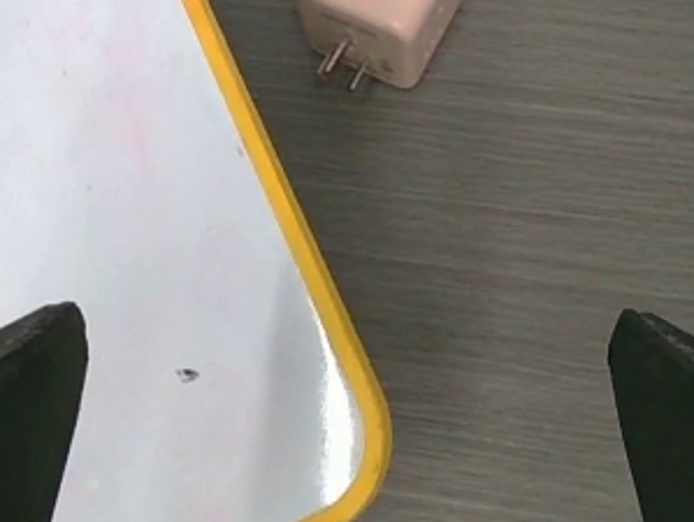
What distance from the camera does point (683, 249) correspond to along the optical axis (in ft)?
1.278

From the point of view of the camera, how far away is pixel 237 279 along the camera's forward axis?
9.87 inches

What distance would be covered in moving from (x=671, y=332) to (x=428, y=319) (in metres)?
0.260

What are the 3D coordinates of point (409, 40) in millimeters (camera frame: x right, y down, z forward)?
(26, -91, 370)

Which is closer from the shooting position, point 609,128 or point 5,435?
point 5,435

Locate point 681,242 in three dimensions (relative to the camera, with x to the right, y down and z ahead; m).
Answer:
(0.145, -0.008, 0.390)

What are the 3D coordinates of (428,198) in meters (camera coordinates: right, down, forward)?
(0.036, -0.028, 0.403)

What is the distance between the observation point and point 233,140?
253 millimetres

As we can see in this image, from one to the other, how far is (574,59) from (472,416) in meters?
0.171

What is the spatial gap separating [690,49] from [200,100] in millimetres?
257

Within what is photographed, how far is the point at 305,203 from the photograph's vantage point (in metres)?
0.407

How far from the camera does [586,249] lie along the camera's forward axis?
39.2 centimetres

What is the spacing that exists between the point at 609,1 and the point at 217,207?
25.5 centimetres

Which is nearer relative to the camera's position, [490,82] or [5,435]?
[5,435]

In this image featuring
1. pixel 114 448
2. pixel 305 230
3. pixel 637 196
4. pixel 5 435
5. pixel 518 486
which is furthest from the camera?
pixel 637 196

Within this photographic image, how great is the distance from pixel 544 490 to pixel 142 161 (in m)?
0.211

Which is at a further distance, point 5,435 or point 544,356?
point 544,356

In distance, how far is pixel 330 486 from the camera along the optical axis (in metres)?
0.230

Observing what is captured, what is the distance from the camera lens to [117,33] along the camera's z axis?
0.277 metres

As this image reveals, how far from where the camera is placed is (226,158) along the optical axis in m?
0.254

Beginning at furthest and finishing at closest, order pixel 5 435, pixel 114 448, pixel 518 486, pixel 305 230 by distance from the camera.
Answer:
1. pixel 518 486
2. pixel 114 448
3. pixel 305 230
4. pixel 5 435

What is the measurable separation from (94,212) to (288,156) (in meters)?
0.148

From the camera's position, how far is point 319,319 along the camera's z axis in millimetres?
237
